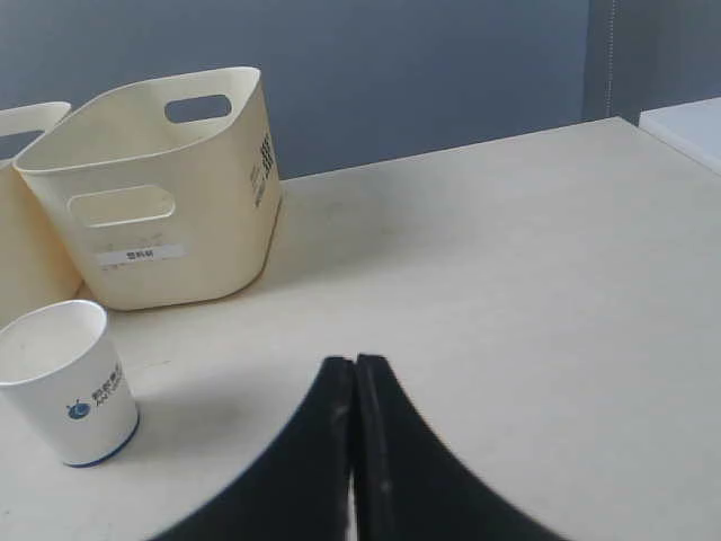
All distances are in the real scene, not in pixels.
**Question:** Estimate the distance that separates the point at <580, 144> and the point at <436, 351>.
**Answer:** 36.4 cm

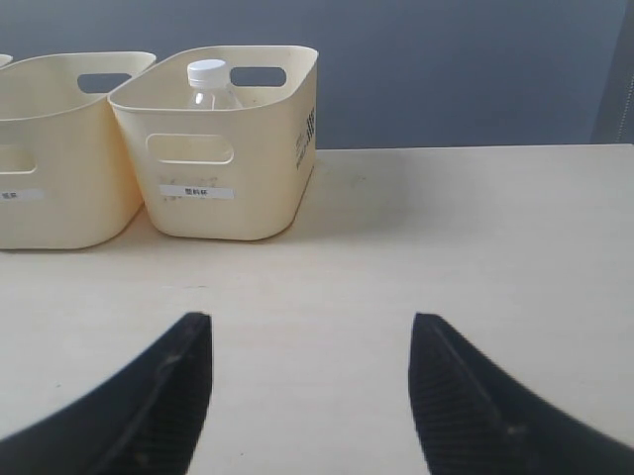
**Question:** Estimate the distance that separates the point at <322, 105> and the point at <195, 433>.
**Answer:** 91.2 cm

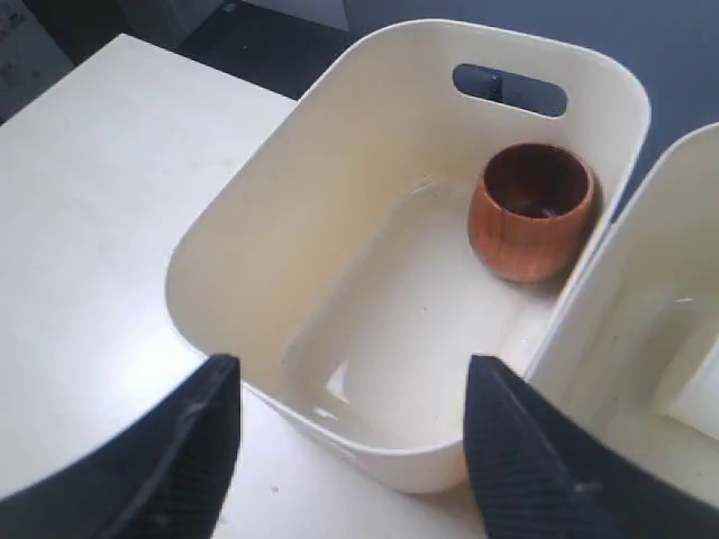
**Question:** Estimate the distance that separates the point at <205, 281> and the point at <262, 514>.
**Answer:** 15.3 cm

